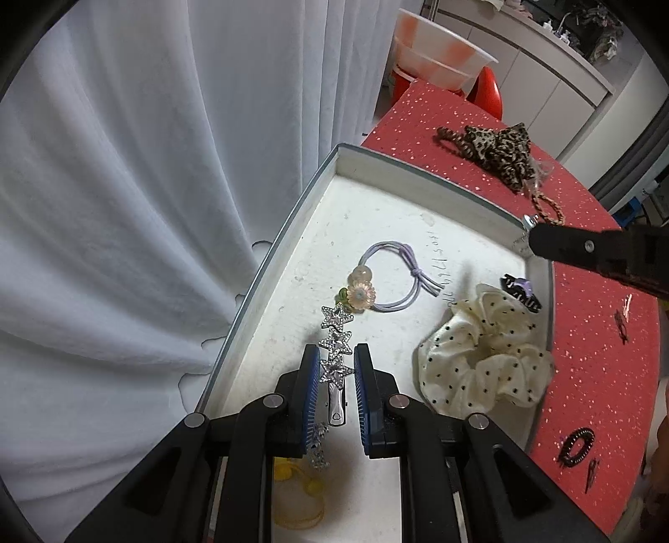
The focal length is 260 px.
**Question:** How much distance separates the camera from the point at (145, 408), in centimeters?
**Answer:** The point at (145, 408) sits about 39.7 cm away.

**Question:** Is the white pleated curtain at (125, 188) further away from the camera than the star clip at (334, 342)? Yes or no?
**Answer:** yes

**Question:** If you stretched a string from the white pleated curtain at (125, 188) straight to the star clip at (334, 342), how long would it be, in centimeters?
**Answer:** ~24.5 cm

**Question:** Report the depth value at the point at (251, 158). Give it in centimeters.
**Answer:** Roughly 37.7 cm.

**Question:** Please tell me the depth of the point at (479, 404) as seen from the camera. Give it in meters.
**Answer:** Its depth is about 0.123 m.

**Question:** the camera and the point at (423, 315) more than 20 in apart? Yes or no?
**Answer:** no

